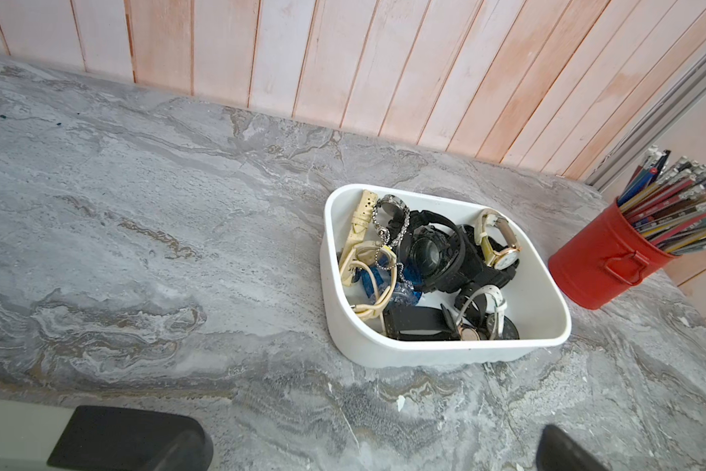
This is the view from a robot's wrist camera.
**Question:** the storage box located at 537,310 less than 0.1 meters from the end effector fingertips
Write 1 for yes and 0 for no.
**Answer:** 0

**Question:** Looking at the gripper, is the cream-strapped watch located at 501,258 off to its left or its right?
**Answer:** Right

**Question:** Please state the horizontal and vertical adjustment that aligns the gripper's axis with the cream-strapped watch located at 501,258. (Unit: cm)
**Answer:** 13.2 centimeters to the right and 7.3 centimeters down

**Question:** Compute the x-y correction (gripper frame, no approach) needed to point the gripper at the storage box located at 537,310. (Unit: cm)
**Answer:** 17.5 centimeters to the right and 12.3 centimeters down

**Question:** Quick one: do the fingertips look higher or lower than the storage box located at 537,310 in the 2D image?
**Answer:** Lower

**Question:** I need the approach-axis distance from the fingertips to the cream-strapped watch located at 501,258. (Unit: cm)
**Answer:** 24.0 centimeters

